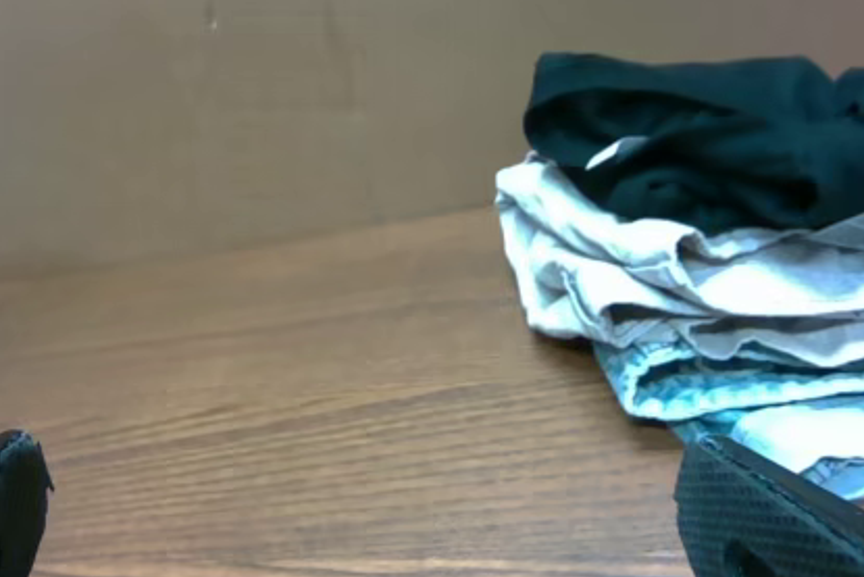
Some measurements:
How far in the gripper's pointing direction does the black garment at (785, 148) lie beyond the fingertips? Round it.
22 cm
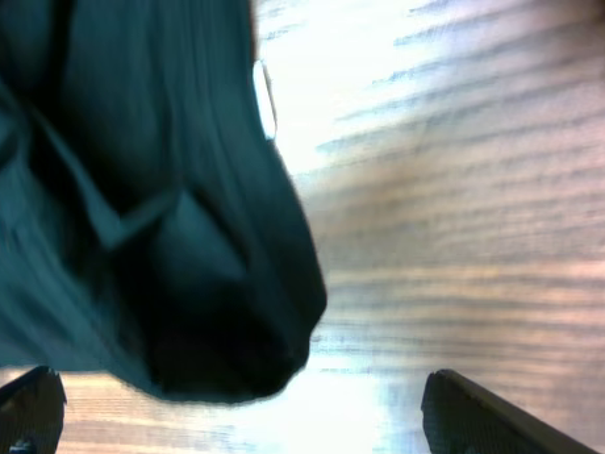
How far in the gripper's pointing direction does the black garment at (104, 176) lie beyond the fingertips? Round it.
11 cm
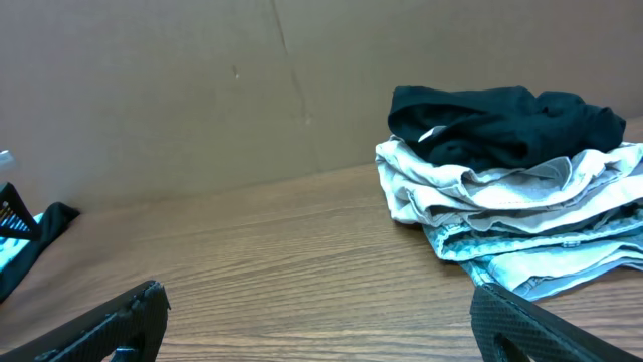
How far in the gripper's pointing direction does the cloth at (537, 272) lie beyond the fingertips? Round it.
15 cm
